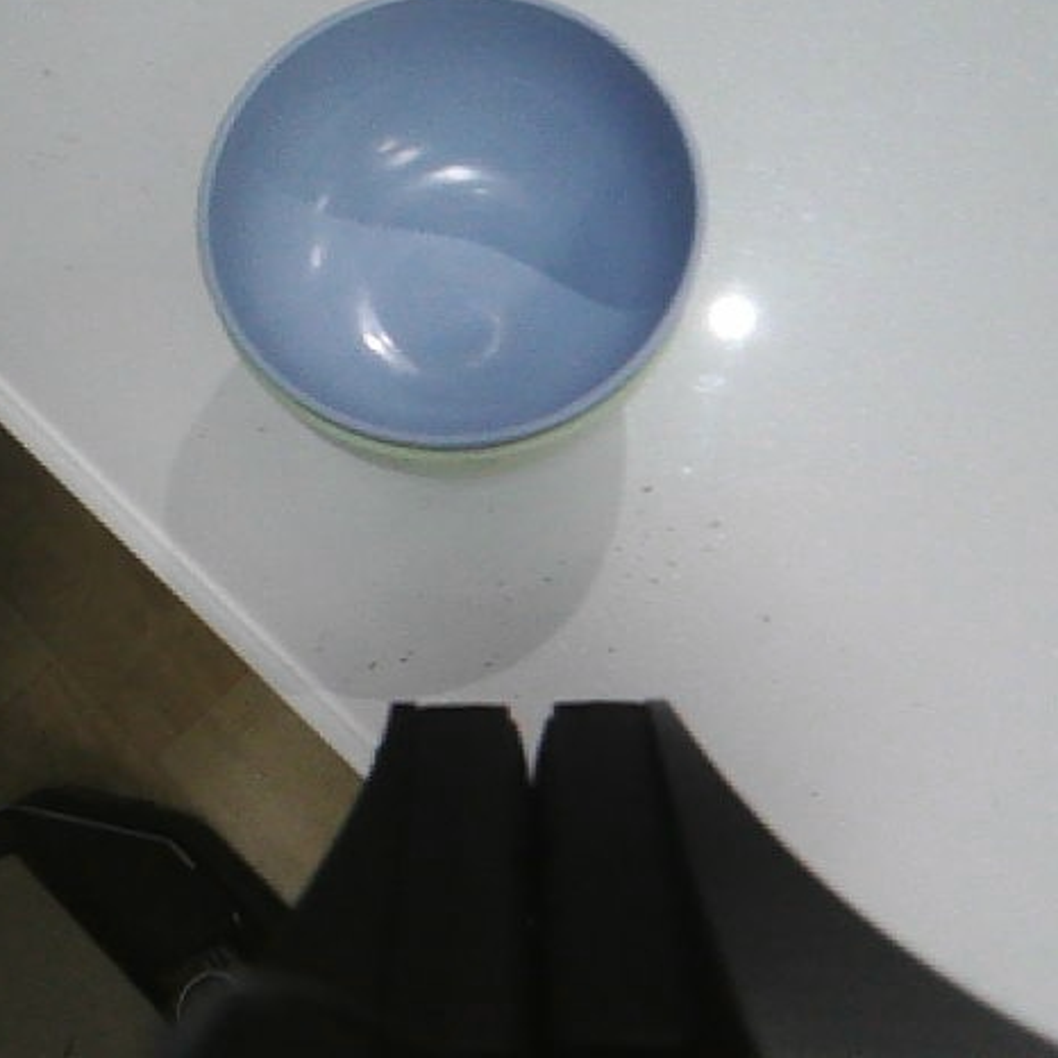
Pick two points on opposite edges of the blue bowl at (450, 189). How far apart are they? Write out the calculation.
Real size ~ 13.3 cm
Opposite edges: (200, 219), (695, 219)
Size in the image = 695 - 200 = 495 px
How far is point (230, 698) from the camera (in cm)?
105.4
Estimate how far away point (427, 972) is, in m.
0.08
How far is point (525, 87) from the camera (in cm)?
32.7
